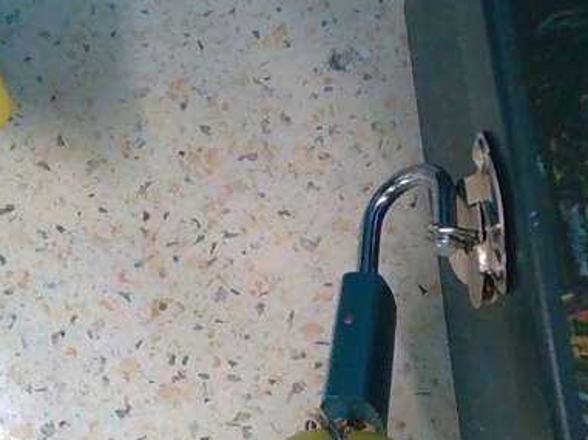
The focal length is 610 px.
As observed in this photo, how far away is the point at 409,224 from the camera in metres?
0.148

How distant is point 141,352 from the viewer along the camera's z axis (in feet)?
0.474

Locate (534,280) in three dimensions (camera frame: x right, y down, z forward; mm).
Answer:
(29, 7, 70)

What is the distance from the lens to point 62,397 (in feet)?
0.469

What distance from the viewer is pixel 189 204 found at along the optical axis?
0.502ft

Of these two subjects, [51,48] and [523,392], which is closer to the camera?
[523,392]

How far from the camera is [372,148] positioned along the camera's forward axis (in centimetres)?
15.3

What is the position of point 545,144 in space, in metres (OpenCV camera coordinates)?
(0.031, -0.009, 0.073)

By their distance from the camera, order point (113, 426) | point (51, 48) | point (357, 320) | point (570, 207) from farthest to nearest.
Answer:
point (51, 48) > point (113, 426) > point (357, 320) > point (570, 207)

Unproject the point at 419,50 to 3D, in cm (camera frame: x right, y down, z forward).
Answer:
(3.0, -4.1, 14.5)

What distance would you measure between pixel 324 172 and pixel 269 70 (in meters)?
0.032

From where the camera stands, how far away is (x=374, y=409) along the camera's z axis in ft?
0.306

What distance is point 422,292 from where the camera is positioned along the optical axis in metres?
0.143

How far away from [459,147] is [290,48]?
6.8cm

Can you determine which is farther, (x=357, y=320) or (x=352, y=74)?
(x=352, y=74)

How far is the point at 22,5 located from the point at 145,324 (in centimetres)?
9.6

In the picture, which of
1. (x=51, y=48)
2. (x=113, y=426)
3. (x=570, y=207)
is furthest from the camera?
(x=51, y=48)

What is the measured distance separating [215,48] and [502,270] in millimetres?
110

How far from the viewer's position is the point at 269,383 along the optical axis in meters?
0.140

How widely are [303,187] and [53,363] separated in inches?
2.87

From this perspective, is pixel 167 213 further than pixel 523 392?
Yes

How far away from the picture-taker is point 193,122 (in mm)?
159
